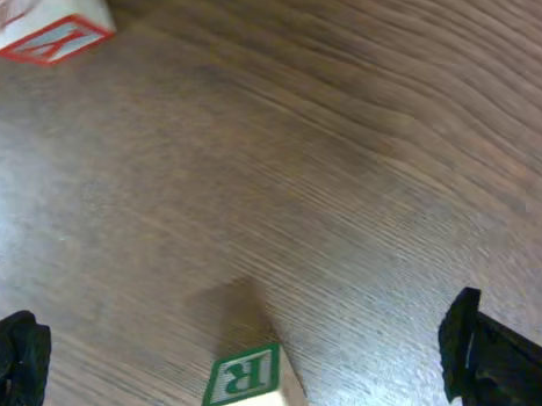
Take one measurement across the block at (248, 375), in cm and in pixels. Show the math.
True size ≈ 3.3 cm
Opposite edges: (211, 375), (295, 375)
Size in the image = 295 - 211 = 84 px
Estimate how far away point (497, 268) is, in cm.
13.4
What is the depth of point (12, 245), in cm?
16.3
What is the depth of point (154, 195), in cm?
14.8
